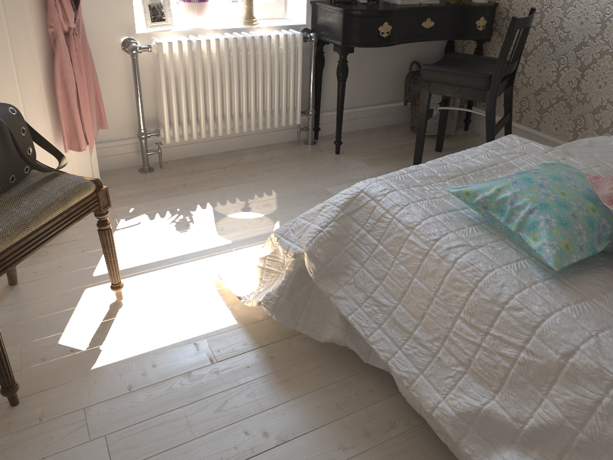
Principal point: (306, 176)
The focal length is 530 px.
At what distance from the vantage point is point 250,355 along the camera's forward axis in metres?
1.60

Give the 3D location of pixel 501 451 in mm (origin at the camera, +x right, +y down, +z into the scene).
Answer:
(384, 539, 1038)

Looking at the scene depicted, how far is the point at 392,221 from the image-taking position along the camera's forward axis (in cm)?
143

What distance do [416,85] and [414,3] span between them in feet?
1.61

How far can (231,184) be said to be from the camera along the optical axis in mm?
2678

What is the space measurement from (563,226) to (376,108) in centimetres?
238

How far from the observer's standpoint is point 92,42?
2.52 metres

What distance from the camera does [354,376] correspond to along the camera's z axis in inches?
60.4

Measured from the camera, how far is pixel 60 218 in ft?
4.89

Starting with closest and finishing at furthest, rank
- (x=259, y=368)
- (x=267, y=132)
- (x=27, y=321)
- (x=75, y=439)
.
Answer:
(x=75, y=439) < (x=259, y=368) < (x=27, y=321) < (x=267, y=132)

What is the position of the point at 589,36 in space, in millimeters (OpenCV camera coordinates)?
(1457, -721, 2721)

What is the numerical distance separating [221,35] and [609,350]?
2.27 m

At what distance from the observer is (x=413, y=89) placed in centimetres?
325

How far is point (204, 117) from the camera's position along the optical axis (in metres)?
2.76

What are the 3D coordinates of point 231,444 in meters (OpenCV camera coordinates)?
(-0.19, 0.67, 1.32)

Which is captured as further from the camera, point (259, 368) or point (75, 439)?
point (259, 368)

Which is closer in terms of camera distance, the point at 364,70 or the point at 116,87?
the point at 116,87

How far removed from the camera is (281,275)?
1.68 metres

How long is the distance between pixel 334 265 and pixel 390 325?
0.24 metres

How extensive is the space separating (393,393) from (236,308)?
59 cm

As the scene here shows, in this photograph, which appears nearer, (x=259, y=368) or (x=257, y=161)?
(x=259, y=368)

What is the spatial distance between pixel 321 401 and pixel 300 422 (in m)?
0.09

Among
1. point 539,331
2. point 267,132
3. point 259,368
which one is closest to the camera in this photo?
point 539,331
